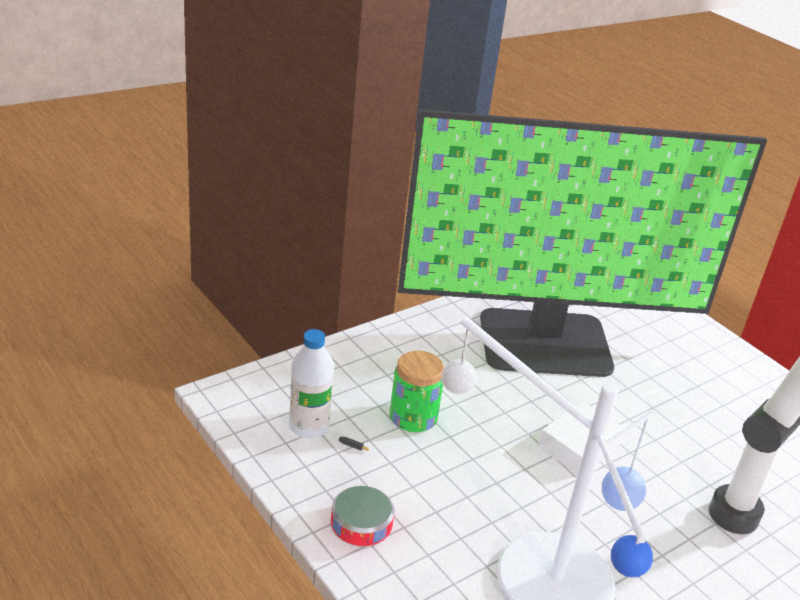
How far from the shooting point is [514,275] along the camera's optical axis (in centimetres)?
166.6

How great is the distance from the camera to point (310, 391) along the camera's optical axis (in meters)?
1.452

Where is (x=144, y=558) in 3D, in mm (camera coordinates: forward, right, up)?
(2389, -606, -613)

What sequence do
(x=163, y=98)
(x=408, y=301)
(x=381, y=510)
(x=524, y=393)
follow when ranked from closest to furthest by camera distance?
1. (x=381, y=510)
2. (x=524, y=393)
3. (x=408, y=301)
4. (x=163, y=98)

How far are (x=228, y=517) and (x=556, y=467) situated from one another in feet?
4.085

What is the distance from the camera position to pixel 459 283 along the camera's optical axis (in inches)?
65.85

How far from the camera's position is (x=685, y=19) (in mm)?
6025

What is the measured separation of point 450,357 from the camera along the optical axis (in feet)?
5.566

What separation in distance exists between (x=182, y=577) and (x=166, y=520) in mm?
184

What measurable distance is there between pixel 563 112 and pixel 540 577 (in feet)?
12.111

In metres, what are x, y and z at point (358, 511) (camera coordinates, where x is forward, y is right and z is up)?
(1.348, -0.056, -0.283)

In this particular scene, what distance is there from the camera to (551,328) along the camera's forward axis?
1743 millimetres

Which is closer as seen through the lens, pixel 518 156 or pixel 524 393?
pixel 518 156

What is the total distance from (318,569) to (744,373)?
0.854 metres

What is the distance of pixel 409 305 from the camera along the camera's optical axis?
333.9 centimetres

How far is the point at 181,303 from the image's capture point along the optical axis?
10.582ft

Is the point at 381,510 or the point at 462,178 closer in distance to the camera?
the point at 381,510

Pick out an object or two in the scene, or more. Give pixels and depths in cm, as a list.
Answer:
- bottle (311, 387): 144.8 cm
